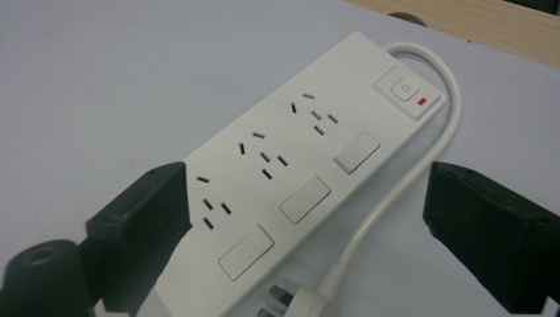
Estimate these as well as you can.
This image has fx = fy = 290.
nearer the camera, the power button @ <402, 87> or the white plug @ <291, 304>: The white plug
the small red indicator @ <423, 101> / the white plug @ <291, 304> distance: 14.8 centimeters
the small red indicator @ <423, 101> distance to camera: 18.6 centimeters
